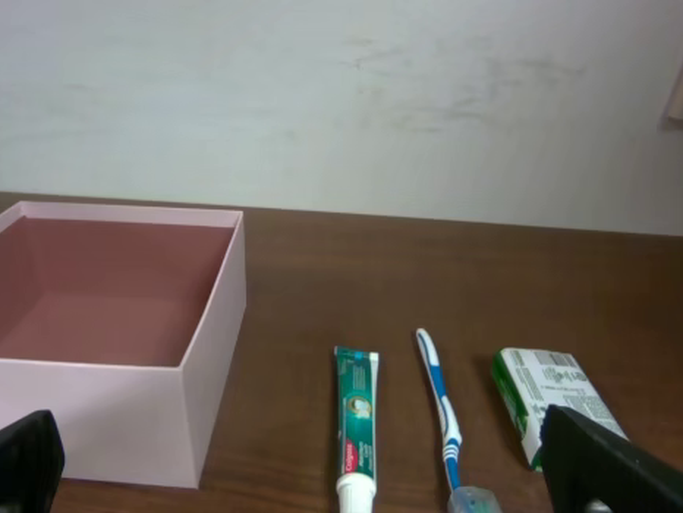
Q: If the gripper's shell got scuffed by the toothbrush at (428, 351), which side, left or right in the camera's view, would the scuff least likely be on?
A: left
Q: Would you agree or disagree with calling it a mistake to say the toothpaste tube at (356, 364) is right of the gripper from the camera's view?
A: disagree
